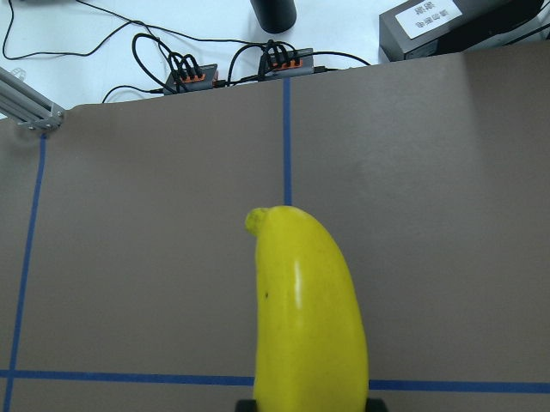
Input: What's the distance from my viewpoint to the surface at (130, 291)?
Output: 53.3 centimeters.
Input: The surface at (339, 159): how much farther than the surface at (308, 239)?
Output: 34.1 centimeters.
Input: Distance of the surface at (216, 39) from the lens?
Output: 74.8 centimeters.
